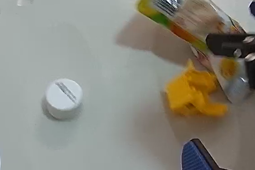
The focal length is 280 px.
Looking at the white cap at pixel (63, 98), how wide is it?
3.2 centimeters
So how far away from us is the white cap at pixel (63, 98) in this picture?
22.5 centimeters
